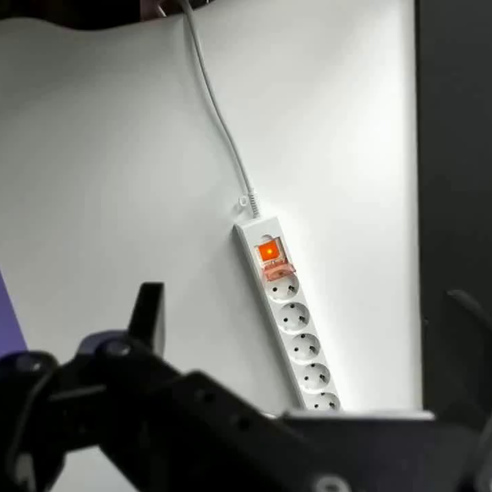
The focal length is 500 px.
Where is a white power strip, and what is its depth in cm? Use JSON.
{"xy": [261, 234], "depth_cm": 57.2}
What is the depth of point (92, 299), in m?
0.598
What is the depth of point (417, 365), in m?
0.677
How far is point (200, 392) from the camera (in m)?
0.093
